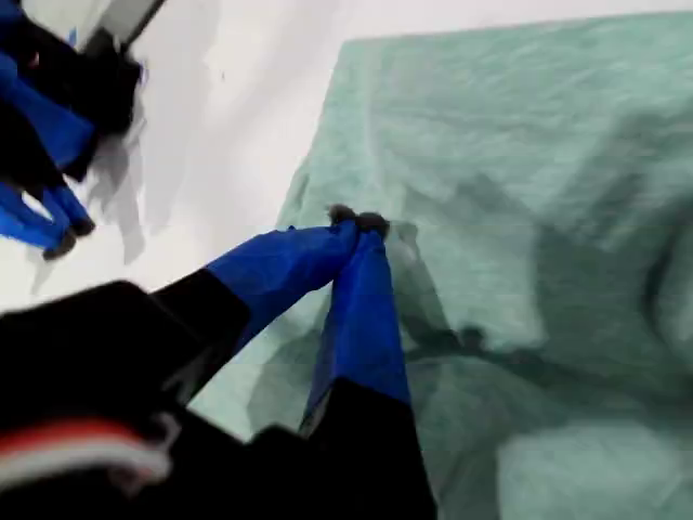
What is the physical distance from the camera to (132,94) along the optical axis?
37.7 cm

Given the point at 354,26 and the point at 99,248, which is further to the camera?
the point at 99,248

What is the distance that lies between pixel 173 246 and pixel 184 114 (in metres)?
0.090

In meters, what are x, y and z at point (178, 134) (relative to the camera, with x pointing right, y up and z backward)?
(-0.104, 0.079, -0.336)

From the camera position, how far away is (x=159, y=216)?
0.324m

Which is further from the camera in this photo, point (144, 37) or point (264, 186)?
point (144, 37)

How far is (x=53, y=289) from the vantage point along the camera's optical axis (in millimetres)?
371

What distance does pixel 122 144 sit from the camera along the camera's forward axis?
1.221 ft

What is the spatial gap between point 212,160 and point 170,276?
0.071m

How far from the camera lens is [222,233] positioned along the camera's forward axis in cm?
28.4

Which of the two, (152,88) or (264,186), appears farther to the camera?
(152,88)

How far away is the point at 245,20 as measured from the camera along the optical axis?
325 mm

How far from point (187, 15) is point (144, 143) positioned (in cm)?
9.5

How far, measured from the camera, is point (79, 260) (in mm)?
361

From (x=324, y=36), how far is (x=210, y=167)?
97 mm

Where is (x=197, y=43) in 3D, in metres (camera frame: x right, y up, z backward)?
(-0.095, 0.142, -0.351)

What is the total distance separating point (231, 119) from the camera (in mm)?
309

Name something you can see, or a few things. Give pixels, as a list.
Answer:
- t-shirt [520, 217]
